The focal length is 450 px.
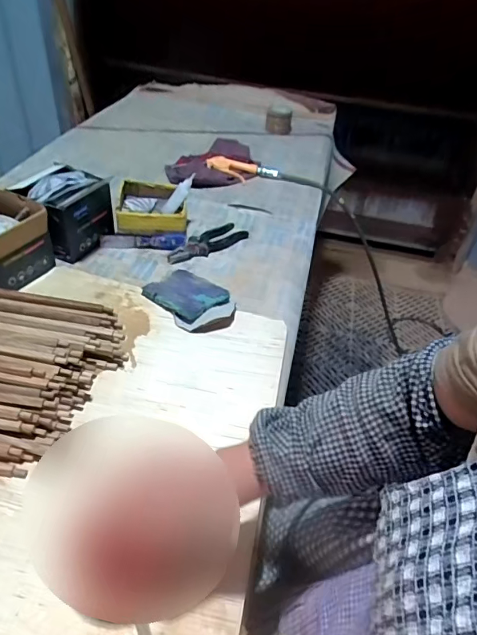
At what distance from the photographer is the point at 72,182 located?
30.62 inches

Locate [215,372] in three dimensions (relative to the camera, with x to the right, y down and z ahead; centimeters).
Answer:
(-3.4, 8.1, 65.5)

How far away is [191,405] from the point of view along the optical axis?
611 mm

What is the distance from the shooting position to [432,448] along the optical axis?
0.330 metres

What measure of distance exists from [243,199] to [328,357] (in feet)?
2.715

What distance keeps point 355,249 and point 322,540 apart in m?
1.822

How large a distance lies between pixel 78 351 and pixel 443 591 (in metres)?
0.522

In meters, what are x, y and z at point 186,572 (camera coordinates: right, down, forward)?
(-0.041, 0.203, 0.356)

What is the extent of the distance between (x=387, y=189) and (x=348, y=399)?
5.824 feet

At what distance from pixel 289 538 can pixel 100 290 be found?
1.605 feet

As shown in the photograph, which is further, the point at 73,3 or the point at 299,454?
the point at 73,3

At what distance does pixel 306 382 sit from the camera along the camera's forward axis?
5.310 feet

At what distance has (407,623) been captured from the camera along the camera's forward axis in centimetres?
19.6

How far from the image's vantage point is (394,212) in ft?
6.216

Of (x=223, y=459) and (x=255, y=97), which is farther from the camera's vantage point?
(x=255, y=97)

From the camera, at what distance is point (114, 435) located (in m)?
0.447

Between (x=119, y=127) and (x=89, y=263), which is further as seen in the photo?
(x=119, y=127)

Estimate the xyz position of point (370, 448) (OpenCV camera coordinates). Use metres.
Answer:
(0.104, 0.103, 0.354)

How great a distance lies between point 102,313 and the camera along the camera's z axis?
0.678 m

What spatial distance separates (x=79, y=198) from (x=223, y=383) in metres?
0.410

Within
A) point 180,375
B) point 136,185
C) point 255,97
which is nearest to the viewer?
point 180,375

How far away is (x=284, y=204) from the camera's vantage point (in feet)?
3.422

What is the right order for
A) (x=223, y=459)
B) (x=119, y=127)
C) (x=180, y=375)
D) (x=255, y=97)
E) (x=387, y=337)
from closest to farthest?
(x=223, y=459) → (x=180, y=375) → (x=119, y=127) → (x=255, y=97) → (x=387, y=337)
